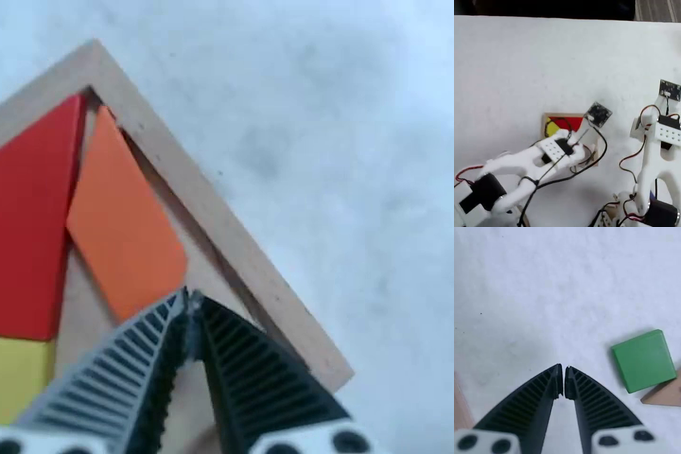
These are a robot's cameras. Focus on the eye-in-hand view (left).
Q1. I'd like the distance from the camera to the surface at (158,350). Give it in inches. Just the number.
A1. 4.0

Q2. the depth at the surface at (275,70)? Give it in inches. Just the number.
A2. 4.7

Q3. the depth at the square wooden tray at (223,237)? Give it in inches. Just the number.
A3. 4.6

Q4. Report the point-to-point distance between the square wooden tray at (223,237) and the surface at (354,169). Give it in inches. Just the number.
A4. 1.7

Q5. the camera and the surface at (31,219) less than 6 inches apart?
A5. Yes.

